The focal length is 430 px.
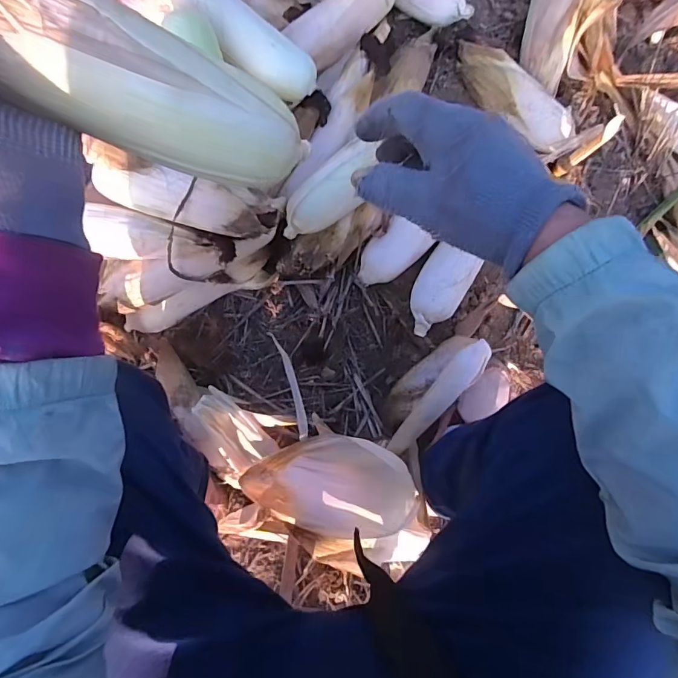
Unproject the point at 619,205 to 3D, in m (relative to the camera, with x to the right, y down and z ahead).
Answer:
(0.479, -0.228, 0.742)

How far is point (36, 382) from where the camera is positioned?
17.6 centimetres

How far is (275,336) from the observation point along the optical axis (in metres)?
0.628

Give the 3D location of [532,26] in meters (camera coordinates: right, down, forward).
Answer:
(0.292, -0.471, 0.655)

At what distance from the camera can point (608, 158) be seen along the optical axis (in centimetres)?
74.2

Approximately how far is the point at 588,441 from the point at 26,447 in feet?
0.827

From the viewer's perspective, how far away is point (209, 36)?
0.487m

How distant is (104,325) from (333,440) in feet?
1.032

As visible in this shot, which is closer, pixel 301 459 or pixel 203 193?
pixel 203 193

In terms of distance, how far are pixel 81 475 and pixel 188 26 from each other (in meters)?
0.494

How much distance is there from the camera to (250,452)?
59.8 cm

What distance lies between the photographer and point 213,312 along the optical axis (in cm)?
63.9

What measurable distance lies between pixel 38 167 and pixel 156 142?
0.071 meters

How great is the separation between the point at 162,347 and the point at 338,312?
24.6cm

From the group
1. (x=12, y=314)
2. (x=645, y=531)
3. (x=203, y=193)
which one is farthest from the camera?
(x=203, y=193)

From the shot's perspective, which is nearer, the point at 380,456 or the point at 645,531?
the point at 645,531

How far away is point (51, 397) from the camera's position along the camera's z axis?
0.598 ft

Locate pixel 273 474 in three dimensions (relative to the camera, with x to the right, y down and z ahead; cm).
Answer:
(-8.6, 17.8, 57.1)

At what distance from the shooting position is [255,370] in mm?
634

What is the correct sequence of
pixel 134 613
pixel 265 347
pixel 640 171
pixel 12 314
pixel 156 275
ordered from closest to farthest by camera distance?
pixel 12 314
pixel 134 613
pixel 156 275
pixel 265 347
pixel 640 171

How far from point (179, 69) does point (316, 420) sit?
1.455 ft

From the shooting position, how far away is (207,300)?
0.606 metres

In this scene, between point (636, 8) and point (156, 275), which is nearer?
point (156, 275)
